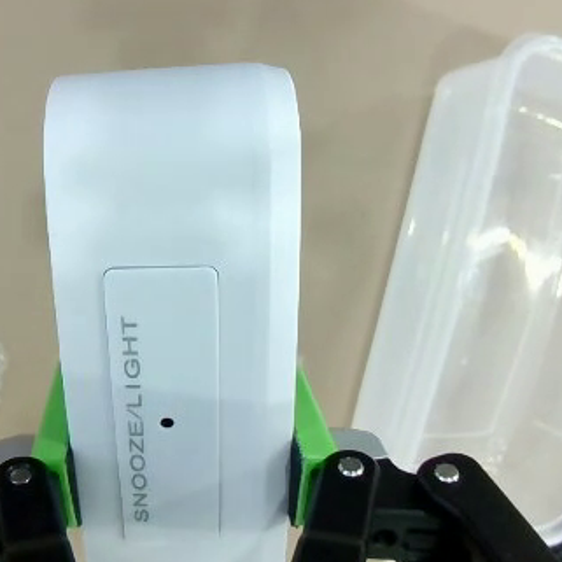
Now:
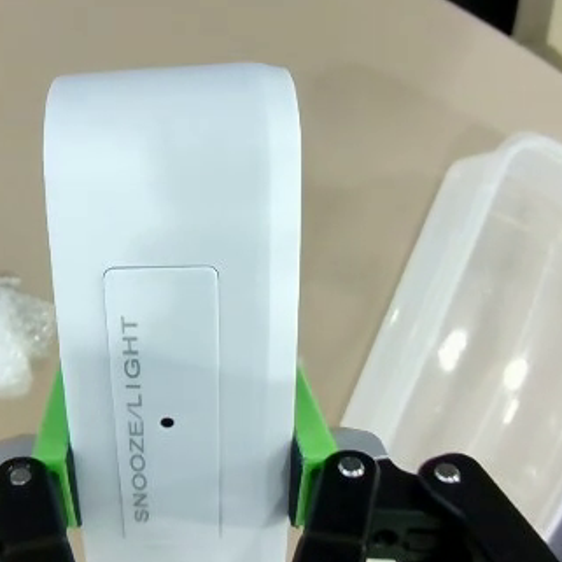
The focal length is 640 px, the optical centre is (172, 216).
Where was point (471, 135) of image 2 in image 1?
[456, 40]
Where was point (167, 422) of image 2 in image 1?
moved
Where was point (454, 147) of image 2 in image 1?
[438, 58]
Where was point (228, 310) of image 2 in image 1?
moved
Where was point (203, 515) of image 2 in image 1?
moved
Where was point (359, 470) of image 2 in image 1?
on the gripper
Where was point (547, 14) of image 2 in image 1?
out of view
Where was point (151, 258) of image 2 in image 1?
moved
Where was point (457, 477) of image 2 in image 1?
on the gripper
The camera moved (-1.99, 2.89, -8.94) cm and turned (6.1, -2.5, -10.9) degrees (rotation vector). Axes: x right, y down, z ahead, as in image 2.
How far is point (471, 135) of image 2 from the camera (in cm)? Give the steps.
Match in image 1: (456, 40)
Lens distortion: too large to triangulate
Depth by eye ≈ 48.5 cm
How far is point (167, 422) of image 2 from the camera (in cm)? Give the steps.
Match in image 1: it moved, so can't triangulate
Depth by eye ≈ 11.4 cm
